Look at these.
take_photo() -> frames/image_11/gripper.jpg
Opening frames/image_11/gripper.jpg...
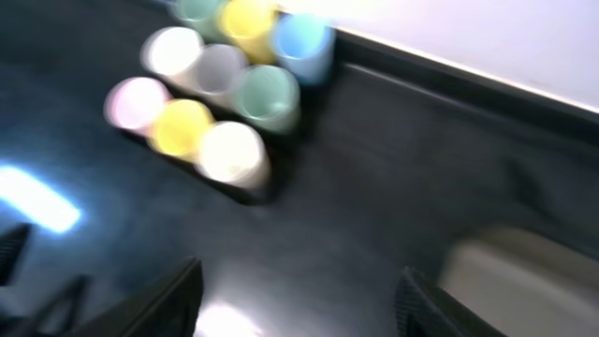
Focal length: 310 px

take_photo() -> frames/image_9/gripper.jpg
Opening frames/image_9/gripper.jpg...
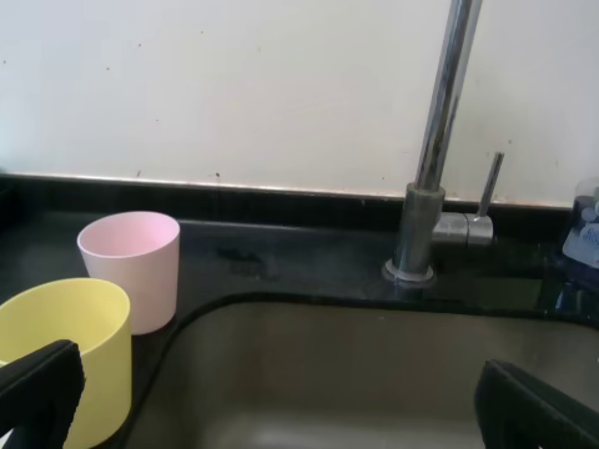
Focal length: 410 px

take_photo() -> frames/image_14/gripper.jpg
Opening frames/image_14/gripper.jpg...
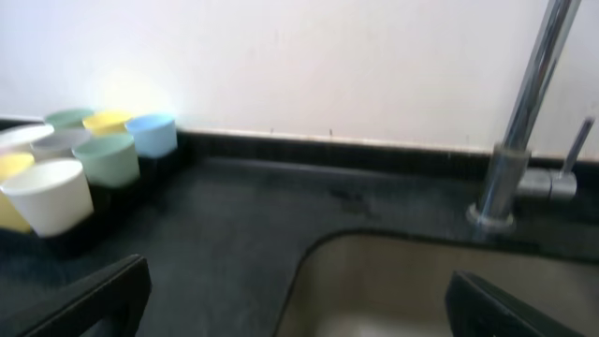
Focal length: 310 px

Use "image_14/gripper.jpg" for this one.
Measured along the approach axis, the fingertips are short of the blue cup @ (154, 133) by 370 mm.
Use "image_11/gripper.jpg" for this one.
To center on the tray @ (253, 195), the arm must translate left.
